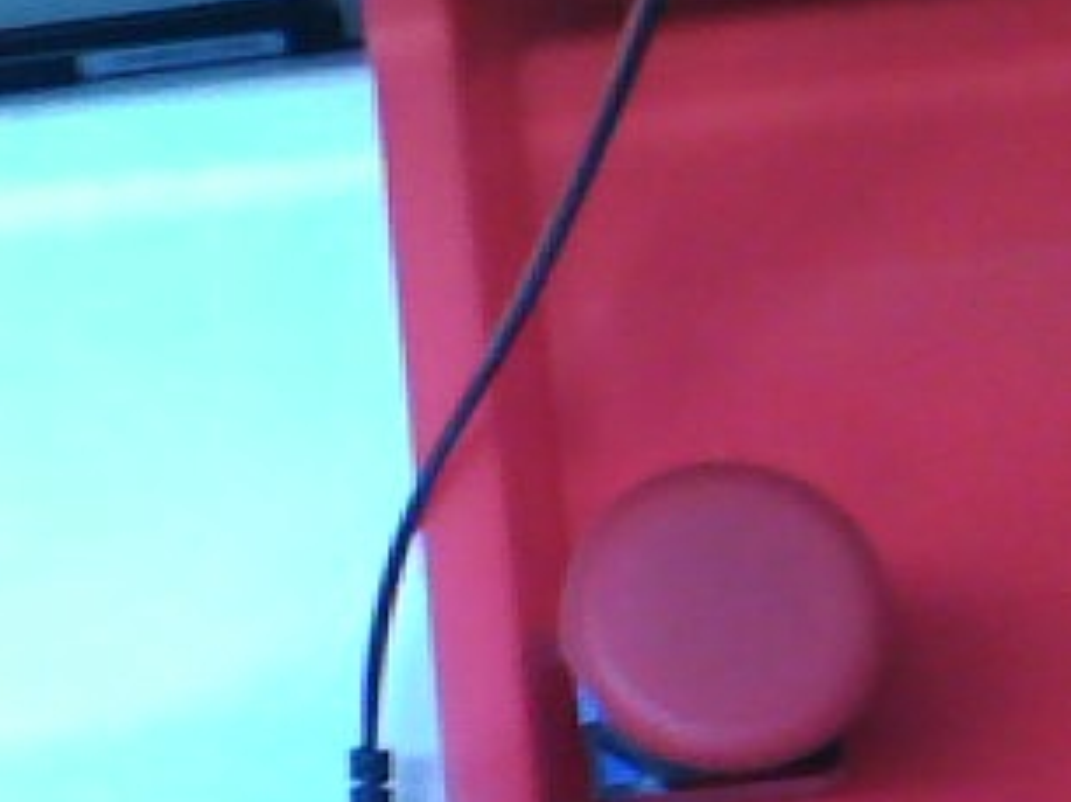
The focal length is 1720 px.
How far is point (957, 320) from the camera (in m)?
0.288
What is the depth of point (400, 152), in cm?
27.6
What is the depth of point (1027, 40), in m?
0.297
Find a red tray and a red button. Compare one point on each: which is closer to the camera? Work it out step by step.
Red tray: pixel (1013, 218), depth ≈ 29.0 cm
Red button: pixel (726, 593), depth ≈ 20.5 cm
Depths: 20.5 < 29.0
Closer to the camera: red button
